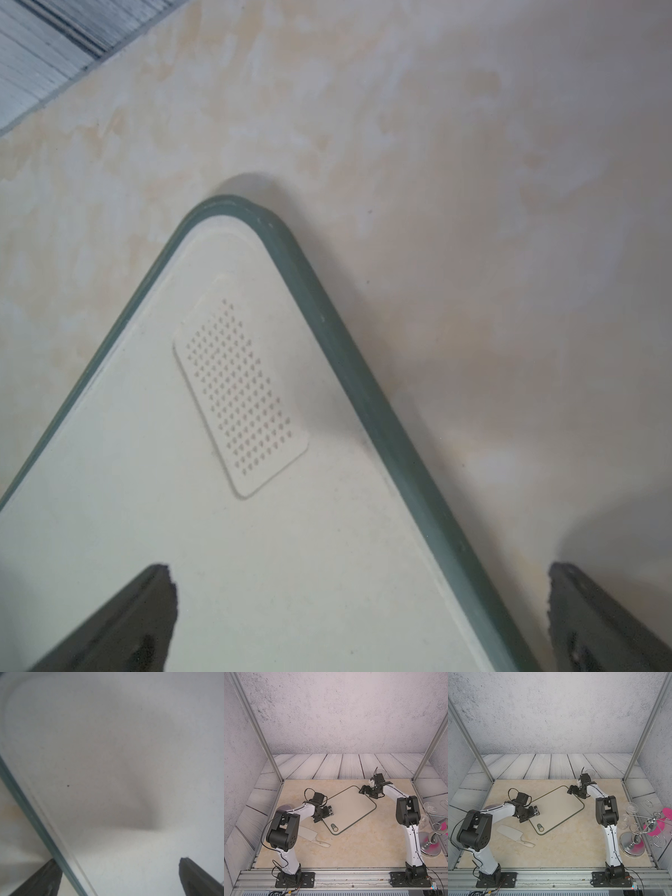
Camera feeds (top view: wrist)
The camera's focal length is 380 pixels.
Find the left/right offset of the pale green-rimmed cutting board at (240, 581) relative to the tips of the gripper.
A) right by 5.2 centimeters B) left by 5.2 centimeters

B

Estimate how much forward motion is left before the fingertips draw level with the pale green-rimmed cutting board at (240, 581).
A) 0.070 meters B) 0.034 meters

B

